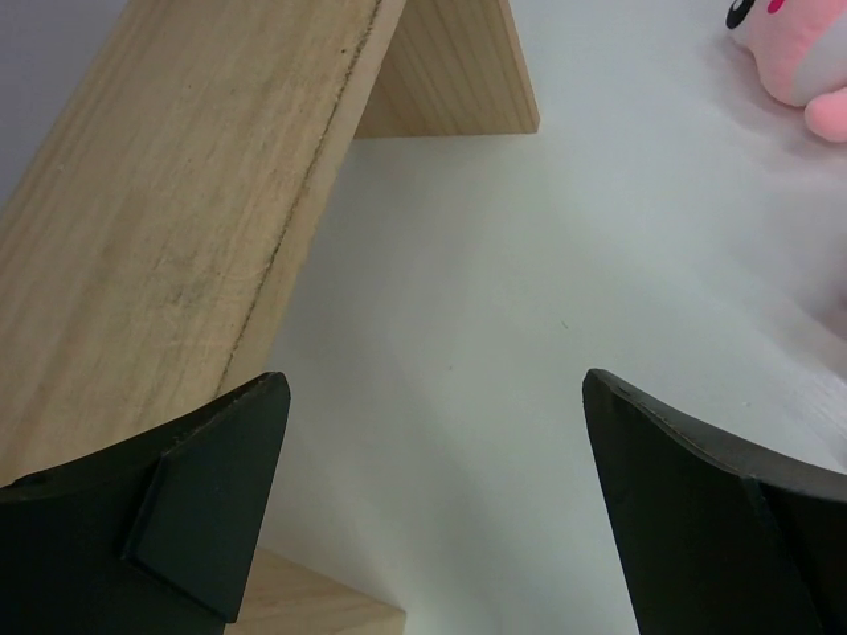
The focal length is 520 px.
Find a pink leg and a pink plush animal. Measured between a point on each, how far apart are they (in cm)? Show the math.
Pink leg: pixel (827, 109), depth ≈ 30.9 cm
Pink plush animal: pixel (796, 39), depth ≈ 31.6 cm
Difference across the image ≈ 4.8 cm
Depth difference = 31.6 - 30.9 = 0.7 cm
Distance = √(difference across the image² + depth difference²) = √(4.8² + 0.7²) = 4.9 cm
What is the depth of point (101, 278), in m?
0.21
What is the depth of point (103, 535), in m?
0.07
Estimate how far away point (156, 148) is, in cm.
23.5
